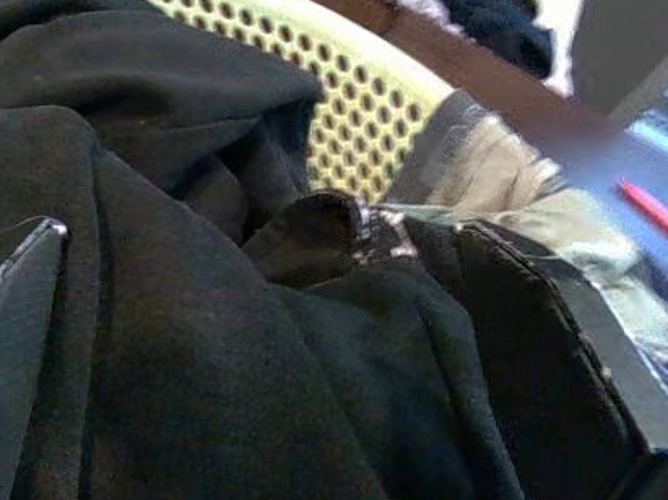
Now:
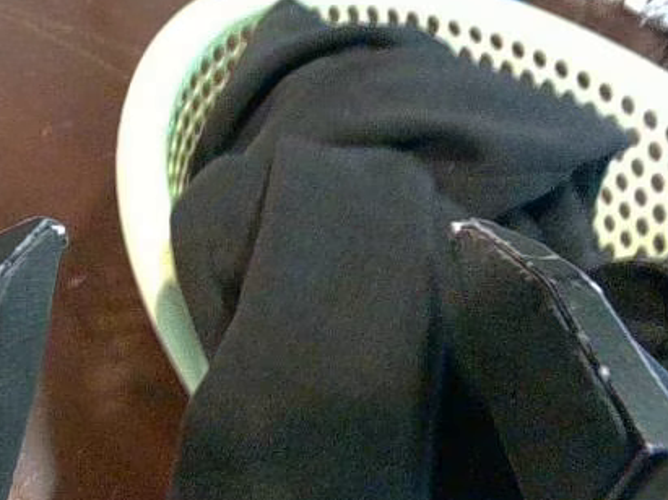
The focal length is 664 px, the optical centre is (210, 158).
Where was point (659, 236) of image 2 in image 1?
[376, 177]
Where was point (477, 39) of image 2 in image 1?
[206, 9]
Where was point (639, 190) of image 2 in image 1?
[359, 139]
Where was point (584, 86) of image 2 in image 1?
[305, 49]
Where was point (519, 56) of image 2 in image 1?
[247, 23]
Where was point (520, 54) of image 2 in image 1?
[248, 21]
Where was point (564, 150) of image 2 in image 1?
[250, 97]
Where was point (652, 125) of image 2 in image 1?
[363, 79]
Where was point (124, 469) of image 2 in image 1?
out of view
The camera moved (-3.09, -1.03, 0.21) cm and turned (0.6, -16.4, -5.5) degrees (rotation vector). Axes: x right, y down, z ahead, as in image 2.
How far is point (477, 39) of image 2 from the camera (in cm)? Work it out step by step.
In image 1: (206, 9)
Lens distortion: small
Corrected for the turn = (206, 9) rotated by (-0.6, 16.4, 5.5) degrees = (416, 20)
Shift in x = 416 − 477 = -61 px
Pixels from centre = 416 − 210 = 206 px
Depth = (focal length × move right − pixels from centre × move ahead) / shift = (664 × (-3.09) − 206 × 0.21) / (-61) = (-2051.76 − 43.26) / (-61) = -2095.02 / (-61) = 34.3 cm
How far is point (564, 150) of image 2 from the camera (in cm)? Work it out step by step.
In image 1: (250, 97)
Lens distortion: small
Corrected for the turn = (250, 97) rotated by (-0.6, 16.4, 5.5) degrees = (455, 114)
Shift in x = 455 − 564 = -109 px
Pixels from centre = 455 − 210 = 245 px
Depth = (focal length × move right − pixels from centre × move ahead) / shift = (664 × (-3.09) − 245 × 0.21) / (-109) = (-2051.76 − 51.45) / (-109) = -2103.21 / (-109) = 19.3 cm
